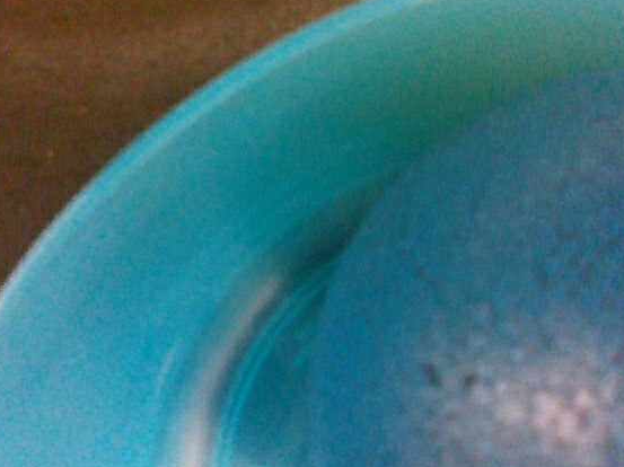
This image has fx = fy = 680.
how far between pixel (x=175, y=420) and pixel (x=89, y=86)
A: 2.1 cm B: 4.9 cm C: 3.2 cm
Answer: B
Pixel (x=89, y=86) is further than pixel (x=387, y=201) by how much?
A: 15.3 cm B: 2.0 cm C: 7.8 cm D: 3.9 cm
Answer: D
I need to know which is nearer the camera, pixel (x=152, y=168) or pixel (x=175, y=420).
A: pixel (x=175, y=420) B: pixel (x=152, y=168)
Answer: B
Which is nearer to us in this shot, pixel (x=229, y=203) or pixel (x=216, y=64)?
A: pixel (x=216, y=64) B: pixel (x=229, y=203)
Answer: B
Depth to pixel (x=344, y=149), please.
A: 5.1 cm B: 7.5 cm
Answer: B
